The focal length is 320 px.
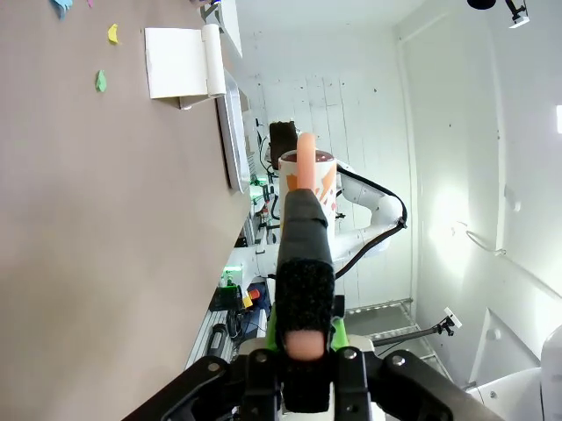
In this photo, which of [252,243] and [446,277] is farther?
[446,277]

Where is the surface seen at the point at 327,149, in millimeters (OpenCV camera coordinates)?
(570, -816, 3874)

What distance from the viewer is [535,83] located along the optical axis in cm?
144.8

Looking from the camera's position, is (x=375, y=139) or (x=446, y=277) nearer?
(x=446, y=277)

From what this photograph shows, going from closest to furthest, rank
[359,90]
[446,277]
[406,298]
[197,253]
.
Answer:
[197,253] < [446,277] < [359,90] < [406,298]

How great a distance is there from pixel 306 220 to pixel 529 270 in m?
2.475

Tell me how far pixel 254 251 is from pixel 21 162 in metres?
1.020

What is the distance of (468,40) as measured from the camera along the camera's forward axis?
80.36 inches

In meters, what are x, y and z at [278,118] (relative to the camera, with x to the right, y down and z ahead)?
(-0.030, -1.187, 3.800)

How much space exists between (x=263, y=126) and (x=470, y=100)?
7.758 ft

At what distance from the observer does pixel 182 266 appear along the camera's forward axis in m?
0.424

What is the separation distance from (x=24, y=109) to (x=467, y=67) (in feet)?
9.662

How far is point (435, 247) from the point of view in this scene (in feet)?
11.301

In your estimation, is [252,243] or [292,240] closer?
[292,240]

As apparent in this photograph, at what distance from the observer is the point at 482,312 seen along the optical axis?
2435mm

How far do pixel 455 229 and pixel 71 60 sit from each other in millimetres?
3381

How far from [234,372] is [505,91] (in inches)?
100.13

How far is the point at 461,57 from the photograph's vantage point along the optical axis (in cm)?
223.4

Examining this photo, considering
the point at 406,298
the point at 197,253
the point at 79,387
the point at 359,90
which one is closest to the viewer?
the point at 79,387

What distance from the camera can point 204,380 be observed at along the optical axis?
0.090 m

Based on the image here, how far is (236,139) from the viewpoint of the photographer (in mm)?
1059

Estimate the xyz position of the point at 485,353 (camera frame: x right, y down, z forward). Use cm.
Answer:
(191.4, 129.6, 235.9)

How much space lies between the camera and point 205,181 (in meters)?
0.616
